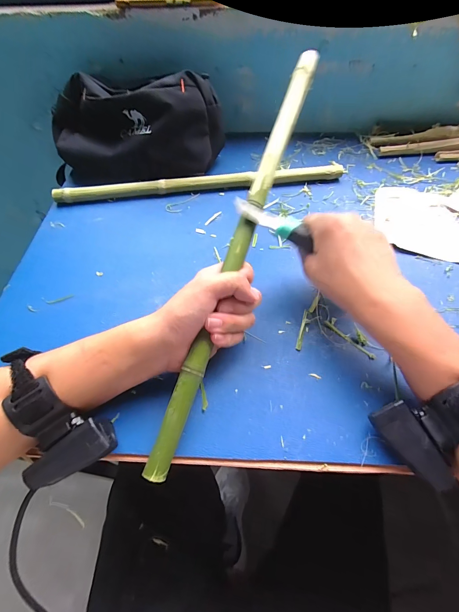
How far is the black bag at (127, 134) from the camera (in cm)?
48.8
